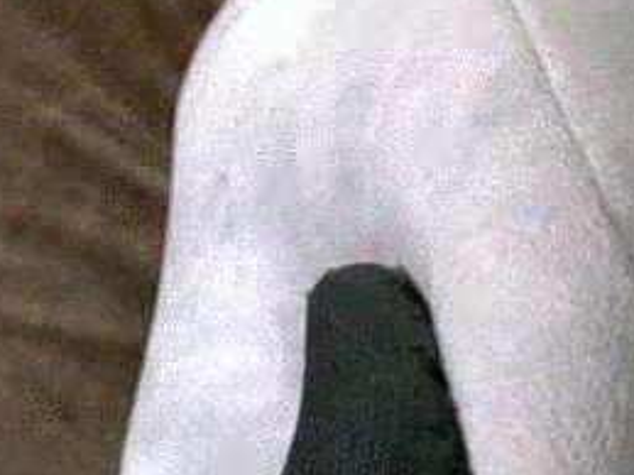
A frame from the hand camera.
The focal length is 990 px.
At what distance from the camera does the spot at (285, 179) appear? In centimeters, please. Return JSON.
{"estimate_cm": 12}
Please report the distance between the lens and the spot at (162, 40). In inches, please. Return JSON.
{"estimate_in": 20}
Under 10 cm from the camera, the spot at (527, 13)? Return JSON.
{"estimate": true}
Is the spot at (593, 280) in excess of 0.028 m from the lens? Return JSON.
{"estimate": true}
